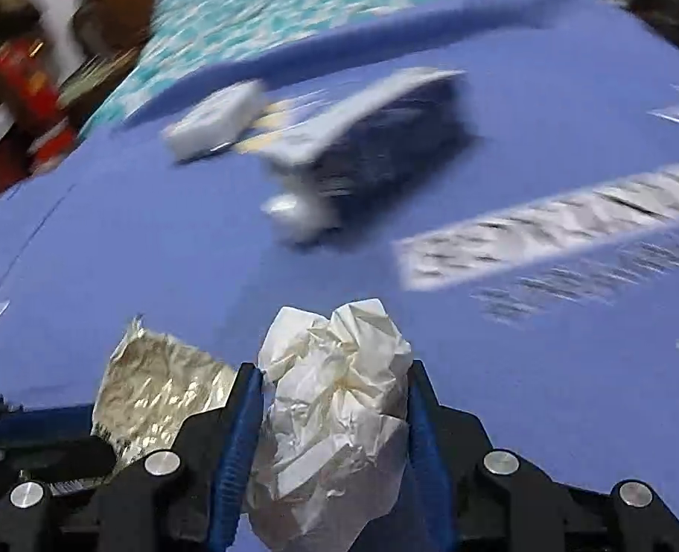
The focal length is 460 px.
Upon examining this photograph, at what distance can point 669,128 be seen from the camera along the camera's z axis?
20.6 cm

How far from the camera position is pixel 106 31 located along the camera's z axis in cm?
178.5

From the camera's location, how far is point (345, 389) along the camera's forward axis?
0.368ft

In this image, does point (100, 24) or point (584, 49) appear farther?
point (100, 24)

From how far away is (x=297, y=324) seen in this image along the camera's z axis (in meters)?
0.128

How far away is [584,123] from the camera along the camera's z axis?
234 millimetres

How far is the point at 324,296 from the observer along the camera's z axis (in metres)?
0.203

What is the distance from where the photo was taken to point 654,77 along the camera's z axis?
0.251 meters

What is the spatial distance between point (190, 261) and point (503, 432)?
19.6 centimetres

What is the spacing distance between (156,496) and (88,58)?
243.1 cm

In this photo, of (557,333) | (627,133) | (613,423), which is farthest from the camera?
(627,133)

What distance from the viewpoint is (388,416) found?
0.109m

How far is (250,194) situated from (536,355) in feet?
0.687

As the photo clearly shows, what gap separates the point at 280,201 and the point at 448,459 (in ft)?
0.554

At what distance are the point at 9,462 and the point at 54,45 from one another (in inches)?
95.52

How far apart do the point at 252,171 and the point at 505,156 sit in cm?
17.4

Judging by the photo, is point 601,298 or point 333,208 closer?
point 601,298

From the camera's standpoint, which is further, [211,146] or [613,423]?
[211,146]

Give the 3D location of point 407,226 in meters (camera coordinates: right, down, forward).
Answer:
(0.033, -0.023, 0.217)

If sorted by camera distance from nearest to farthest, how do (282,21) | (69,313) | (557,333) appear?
(557,333)
(69,313)
(282,21)

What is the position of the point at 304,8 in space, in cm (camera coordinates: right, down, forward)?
(-6.5, -51.1, 77.2)

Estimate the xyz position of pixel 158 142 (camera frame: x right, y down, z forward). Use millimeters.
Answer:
(-196, -144, 456)

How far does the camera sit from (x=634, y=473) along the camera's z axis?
10.7 centimetres
